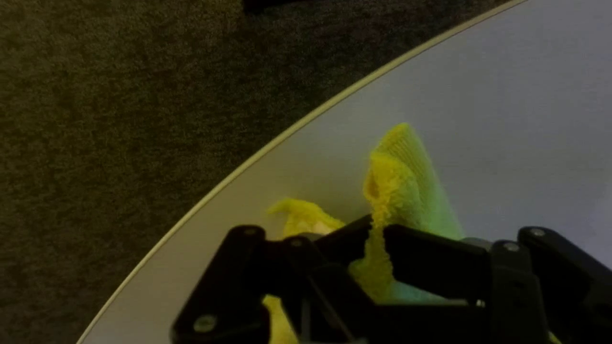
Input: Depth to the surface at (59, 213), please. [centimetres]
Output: 100.9 cm
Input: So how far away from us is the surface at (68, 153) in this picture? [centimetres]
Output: 95.6 cm
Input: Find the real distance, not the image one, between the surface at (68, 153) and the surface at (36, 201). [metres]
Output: 0.184 m
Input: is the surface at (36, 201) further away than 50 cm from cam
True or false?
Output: True
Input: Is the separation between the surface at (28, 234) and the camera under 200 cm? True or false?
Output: True
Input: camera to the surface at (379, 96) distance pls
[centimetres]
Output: 20.7 cm
